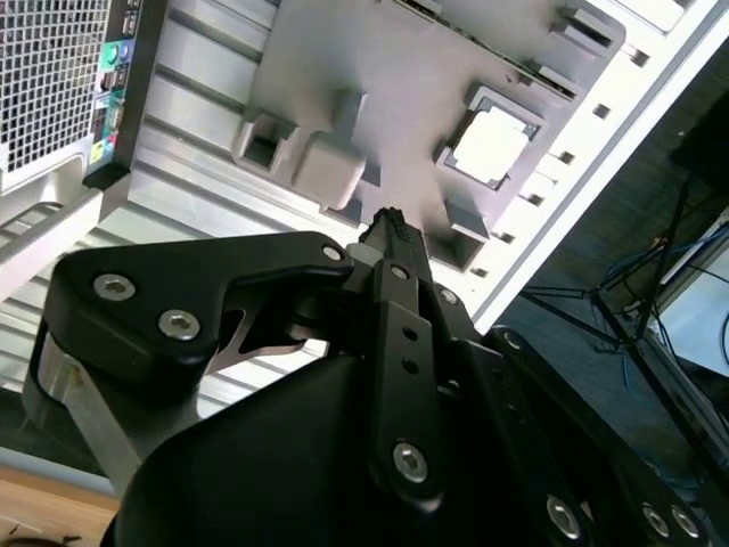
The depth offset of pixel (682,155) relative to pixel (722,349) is -19 cm.
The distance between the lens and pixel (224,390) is 49 cm.
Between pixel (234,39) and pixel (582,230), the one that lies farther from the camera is pixel (582,230).
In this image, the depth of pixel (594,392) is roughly 163 cm.
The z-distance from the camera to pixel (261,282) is 10 cm.
